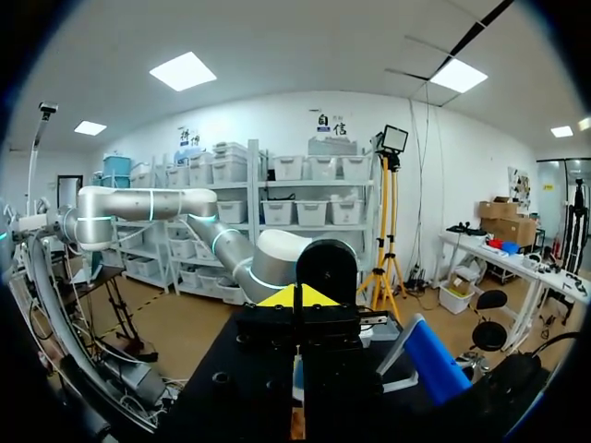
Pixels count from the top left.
The estimated depth of the spot at pixel column 443, row 102 from the camera is 1.92 meters.
The camera depth at the spot at pixel column 261, row 52 is 1.35 meters.
A straight line from the spot at pixel column 261, row 52 to the spot at pixel column 413, row 191 would be 2.39 meters long.
Measured from the camera, the spot at pixel column 194, row 281 is 2.07 meters away.
